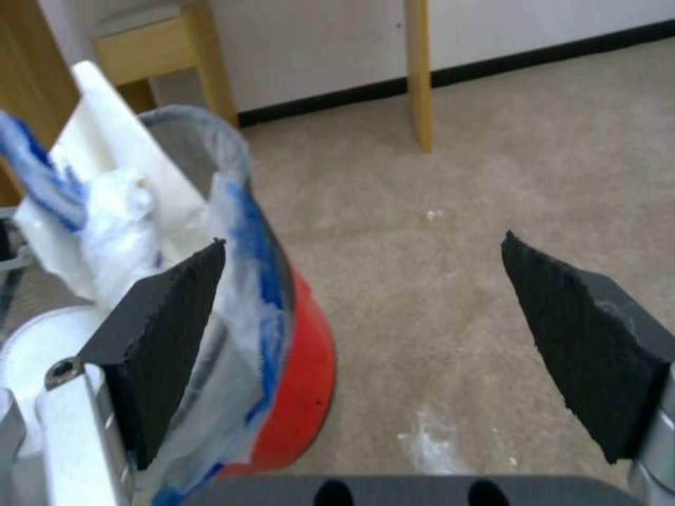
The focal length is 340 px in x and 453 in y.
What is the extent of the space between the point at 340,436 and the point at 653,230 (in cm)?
65.3

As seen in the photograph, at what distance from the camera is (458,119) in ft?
3.79

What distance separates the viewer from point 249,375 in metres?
0.20

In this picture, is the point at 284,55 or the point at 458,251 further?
the point at 284,55

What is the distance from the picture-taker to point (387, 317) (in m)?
0.63

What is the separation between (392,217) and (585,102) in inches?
28.97

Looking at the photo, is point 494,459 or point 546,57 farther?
point 546,57

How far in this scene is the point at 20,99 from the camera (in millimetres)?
1196

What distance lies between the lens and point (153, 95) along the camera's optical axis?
4.794 ft

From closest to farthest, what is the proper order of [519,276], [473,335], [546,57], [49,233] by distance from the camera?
[519,276] < [49,233] < [473,335] < [546,57]

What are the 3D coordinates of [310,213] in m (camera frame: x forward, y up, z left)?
(0.920, 0.081, 0.074)

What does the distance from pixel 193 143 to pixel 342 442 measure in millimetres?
364

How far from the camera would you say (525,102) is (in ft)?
3.74

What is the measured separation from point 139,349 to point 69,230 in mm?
244

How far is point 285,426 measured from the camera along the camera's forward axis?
1.161ft

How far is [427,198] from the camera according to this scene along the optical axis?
34.03 inches

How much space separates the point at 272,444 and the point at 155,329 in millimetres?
308

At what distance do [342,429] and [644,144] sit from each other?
914mm

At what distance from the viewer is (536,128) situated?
1.00 metres

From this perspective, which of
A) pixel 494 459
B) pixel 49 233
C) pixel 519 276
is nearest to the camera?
pixel 519 276

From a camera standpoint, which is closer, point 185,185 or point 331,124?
point 185,185

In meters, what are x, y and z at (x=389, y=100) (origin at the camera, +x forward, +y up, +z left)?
(1.406, 0.472, -0.213)

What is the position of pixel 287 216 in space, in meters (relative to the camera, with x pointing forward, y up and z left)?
(0.937, 0.076, 0.137)
